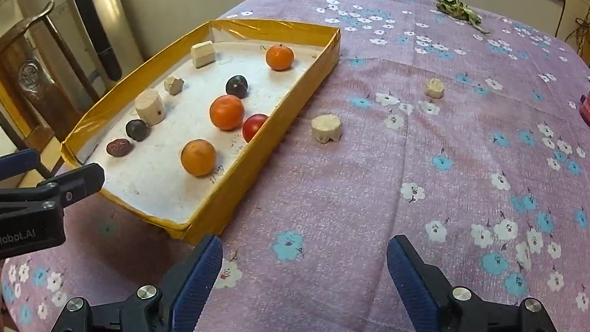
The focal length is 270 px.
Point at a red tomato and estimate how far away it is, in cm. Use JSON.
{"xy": [248, 127], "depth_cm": 23.5}
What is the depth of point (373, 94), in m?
0.286
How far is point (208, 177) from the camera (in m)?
0.230
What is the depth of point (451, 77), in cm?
30.3
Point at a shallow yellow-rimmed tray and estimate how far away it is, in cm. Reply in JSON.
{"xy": [148, 181], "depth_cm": 23.0}
